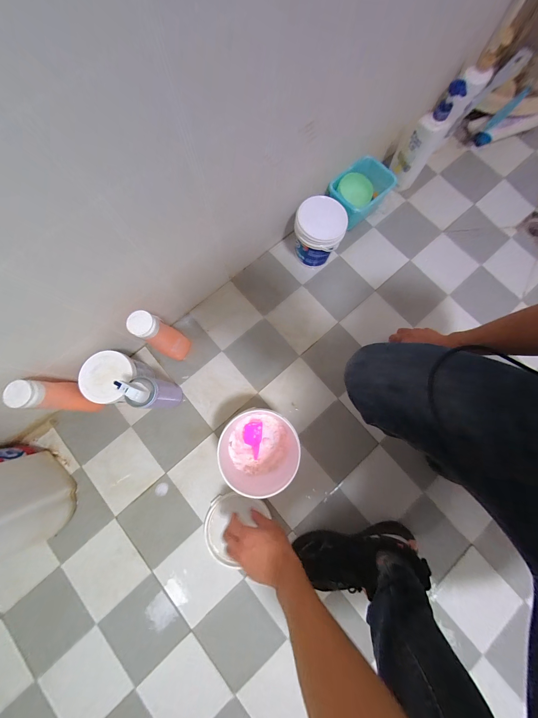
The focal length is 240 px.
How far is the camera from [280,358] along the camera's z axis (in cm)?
67.6

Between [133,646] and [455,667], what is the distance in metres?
0.634

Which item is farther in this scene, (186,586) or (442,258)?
(442,258)

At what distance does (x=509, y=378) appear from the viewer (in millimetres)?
325

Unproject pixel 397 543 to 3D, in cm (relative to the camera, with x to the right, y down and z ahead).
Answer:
(26.9, 38.7, 50.4)

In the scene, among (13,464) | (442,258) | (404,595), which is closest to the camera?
(404,595)

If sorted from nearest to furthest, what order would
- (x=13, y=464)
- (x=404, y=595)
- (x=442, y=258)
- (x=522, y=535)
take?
1. (x=522, y=535)
2. (x=404, y=595)
3. (x=13, y=464)
4. (x=442, y=258)

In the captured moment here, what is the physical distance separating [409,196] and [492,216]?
0.270m

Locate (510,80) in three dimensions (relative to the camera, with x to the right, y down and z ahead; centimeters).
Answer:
(72.0, -82.9, 71.6)

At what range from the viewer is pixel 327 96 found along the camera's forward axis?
1.545ft

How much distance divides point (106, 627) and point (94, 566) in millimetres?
126

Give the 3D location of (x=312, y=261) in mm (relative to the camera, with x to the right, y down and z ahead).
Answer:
(123, -278, 683)

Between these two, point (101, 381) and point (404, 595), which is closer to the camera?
point (404, 595)

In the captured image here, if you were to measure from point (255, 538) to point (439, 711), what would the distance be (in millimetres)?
273

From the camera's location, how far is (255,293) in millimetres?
707

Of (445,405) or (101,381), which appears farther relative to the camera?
(101,381)

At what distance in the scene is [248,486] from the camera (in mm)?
479

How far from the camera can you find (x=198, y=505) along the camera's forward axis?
0.588 meters

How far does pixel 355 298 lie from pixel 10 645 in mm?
1178

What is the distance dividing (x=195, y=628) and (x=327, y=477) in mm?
443

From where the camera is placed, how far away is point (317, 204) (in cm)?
60.1

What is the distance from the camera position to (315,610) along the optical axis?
0.322 m

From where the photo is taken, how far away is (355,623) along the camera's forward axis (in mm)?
521
